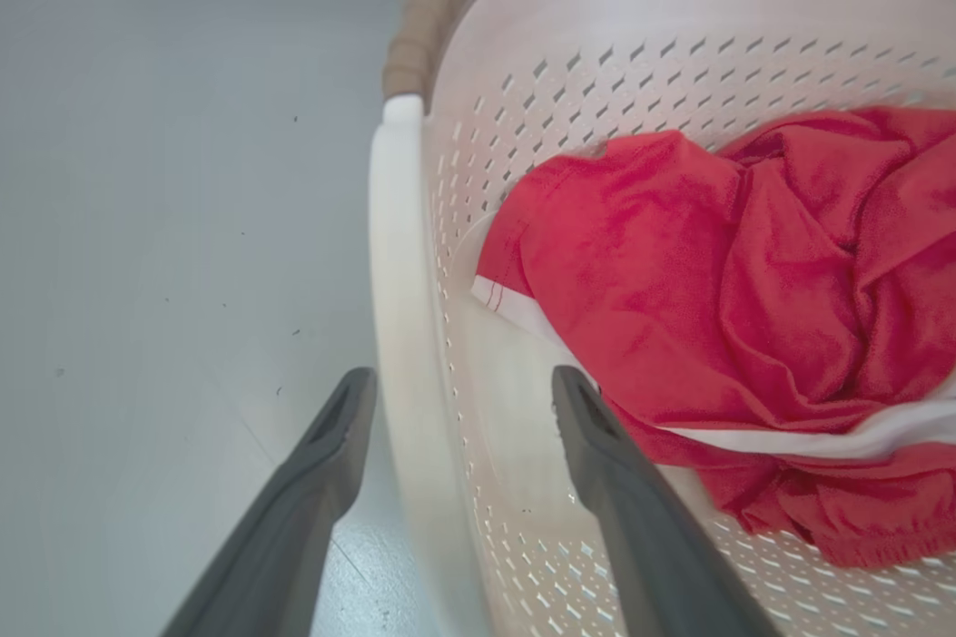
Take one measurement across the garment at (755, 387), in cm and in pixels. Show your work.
Actual size ≈ 19.1 cm
Edge pixels: (754, 531), (757, 131)
Apparent size = sqrt((757 - 754)^2 + (531 - 131)^2) = 400 px
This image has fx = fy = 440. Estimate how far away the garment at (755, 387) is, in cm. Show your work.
Depth = focal length * actual size / apparent size = 440 * 19.1 / 400 = 21.0 cm
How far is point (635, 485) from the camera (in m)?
0.069
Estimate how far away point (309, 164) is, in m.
0.232
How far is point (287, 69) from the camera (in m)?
0.234
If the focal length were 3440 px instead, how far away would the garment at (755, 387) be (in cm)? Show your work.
Depth = focal length * actual size / apparent size = 3440 * 19.1 / 400 = 164.3 cm
